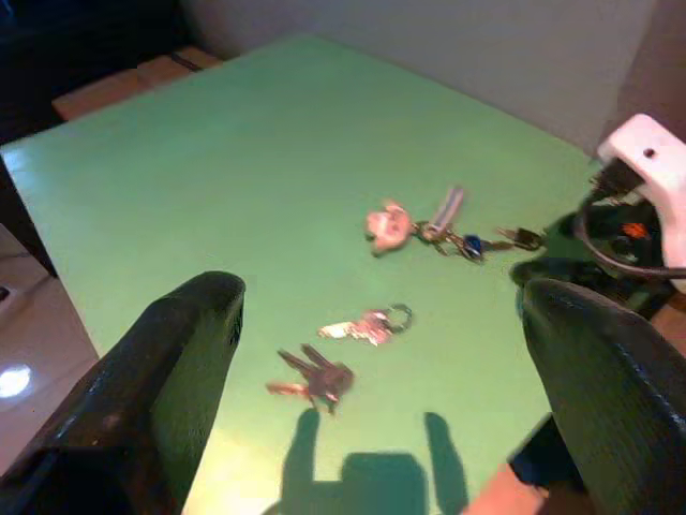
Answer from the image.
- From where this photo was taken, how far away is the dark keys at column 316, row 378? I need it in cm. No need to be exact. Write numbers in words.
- twenty-nine centimetres
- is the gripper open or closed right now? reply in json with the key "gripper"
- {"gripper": "open"}
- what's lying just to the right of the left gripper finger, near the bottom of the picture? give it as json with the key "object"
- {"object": "bunch of keys"}
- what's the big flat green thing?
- a table top
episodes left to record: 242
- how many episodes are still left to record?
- there are 242 episodes left to record.
